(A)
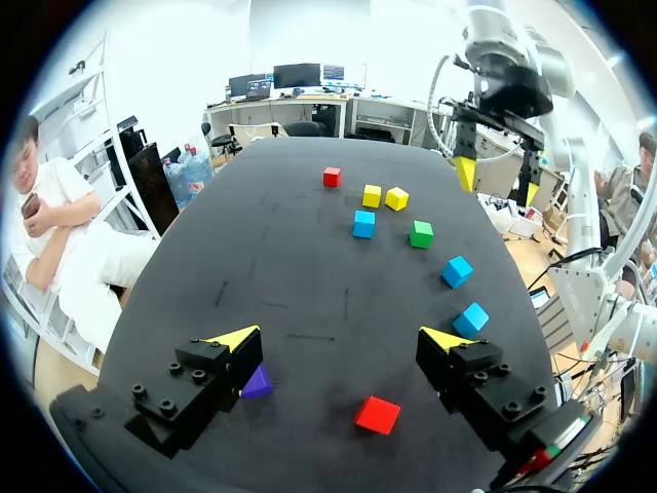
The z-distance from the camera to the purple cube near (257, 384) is 15.9 centimeters.
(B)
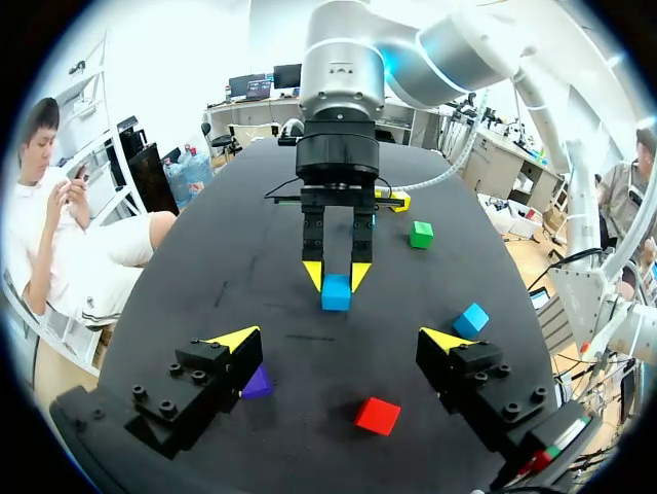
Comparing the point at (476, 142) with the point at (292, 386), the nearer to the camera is the point at (292, 386).
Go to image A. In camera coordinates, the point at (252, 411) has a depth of 15.9 centimeters.
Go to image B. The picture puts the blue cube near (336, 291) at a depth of 22.8 centimeters.
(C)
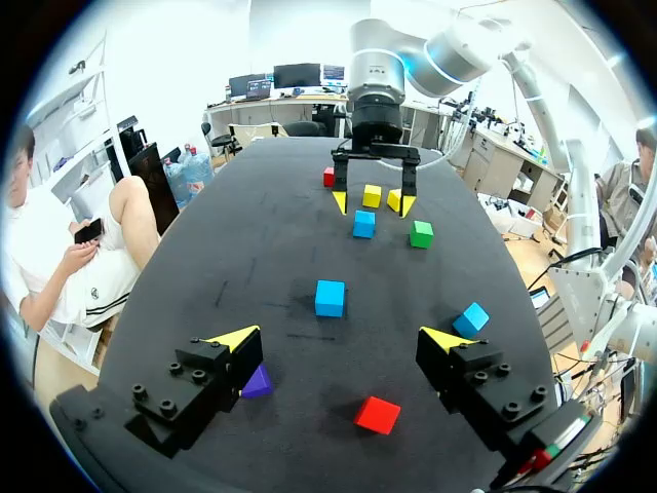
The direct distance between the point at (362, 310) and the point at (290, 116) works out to 311.1 centimeters.
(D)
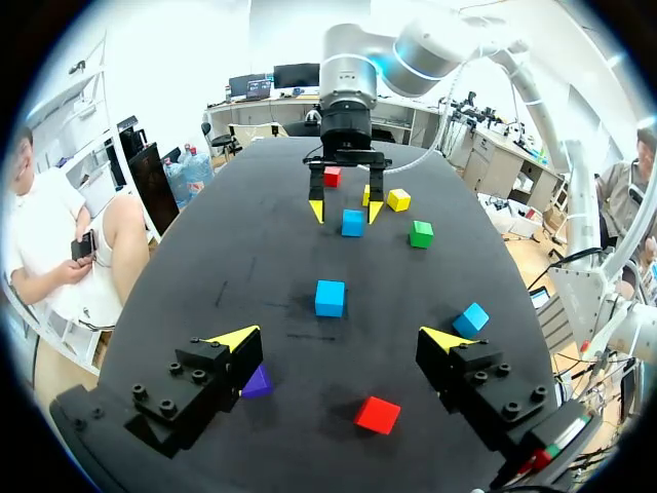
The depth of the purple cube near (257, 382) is 15.9 centimeters.
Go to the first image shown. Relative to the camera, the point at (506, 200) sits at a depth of 160.0 centimeters.
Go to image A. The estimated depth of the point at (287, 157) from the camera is 55.0 centimeters.
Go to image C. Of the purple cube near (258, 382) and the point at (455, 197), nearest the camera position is the purple cube near (258, 382).
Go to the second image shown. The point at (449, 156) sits 218.1 centimeters from the camera.
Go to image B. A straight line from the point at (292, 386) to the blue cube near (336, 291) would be 11.2 centimeters long.
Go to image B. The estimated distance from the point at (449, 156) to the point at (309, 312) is 267.7 centimeters.
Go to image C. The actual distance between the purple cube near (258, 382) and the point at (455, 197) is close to 52.6 centimeters.
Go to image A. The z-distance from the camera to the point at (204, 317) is 22.5 centimeters.
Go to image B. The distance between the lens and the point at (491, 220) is 154.0 centimeters.
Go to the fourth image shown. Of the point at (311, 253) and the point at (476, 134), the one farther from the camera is the point at (476, 134).
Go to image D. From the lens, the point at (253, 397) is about 16.9 centimeters away.
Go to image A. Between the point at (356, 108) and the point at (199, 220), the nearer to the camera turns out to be the point at (199, 220).
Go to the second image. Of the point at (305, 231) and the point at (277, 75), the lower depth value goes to the point at (305, 231).
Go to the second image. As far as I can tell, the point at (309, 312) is 24.8 centimeters from the camera.
